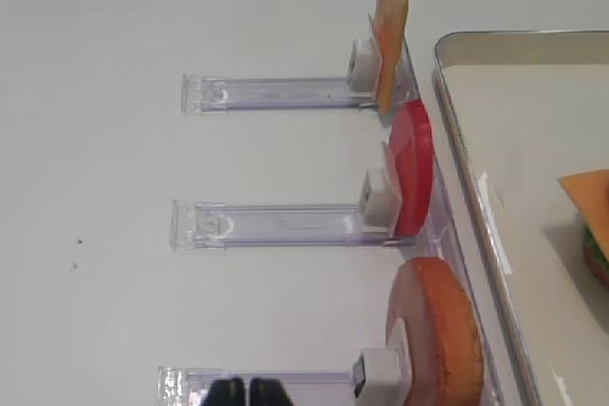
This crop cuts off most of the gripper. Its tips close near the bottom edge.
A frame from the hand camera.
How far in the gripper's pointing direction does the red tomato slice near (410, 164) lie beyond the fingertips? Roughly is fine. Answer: About 9 inches
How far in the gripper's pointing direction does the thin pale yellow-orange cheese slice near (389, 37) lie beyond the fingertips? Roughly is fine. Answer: About 13 inches
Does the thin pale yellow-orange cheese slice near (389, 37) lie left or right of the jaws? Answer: Right
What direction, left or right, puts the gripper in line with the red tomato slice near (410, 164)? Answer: Right
